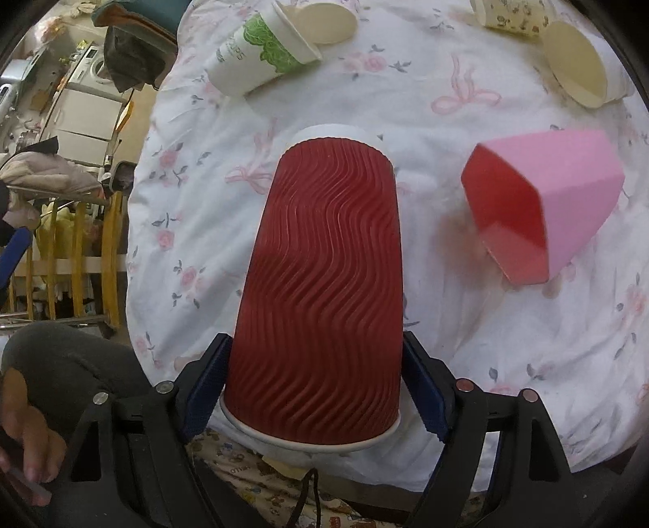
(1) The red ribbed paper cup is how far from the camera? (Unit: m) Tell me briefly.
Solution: Its depth is about 0.079 meters.
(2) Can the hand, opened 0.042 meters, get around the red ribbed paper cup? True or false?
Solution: False.
